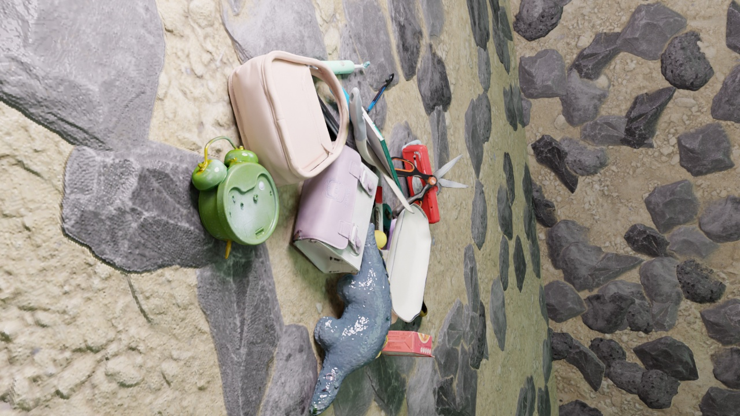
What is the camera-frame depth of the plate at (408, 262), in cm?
117.8
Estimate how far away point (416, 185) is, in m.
1.295
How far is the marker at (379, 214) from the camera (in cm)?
114.9
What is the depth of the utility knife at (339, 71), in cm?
102.8
